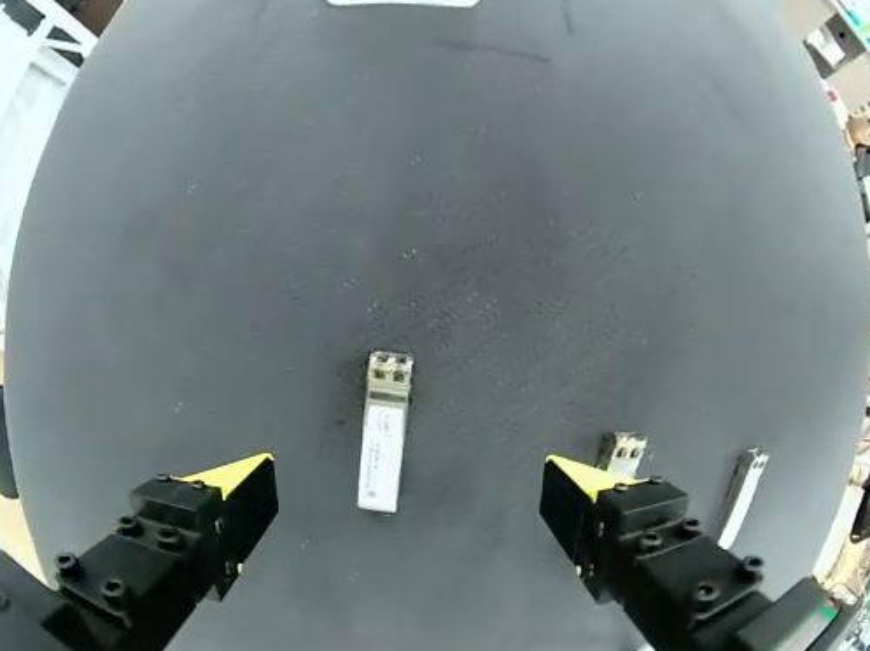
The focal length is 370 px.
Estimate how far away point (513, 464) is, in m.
0.12
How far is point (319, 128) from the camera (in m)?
0.13
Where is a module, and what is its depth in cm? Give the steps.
Pixel: (382, 455)
Opposite edges: (363, 429), (405, 434)
Apparent size = sqrt((405 - 363)^2 + (434 - 429)^2) = 42 px
Actual size ≈ 1.4 cm
Depth = focal length * actual size / apparent size = 370 * 1.4 / 42 = 12.3 cm
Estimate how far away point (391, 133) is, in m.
0.13
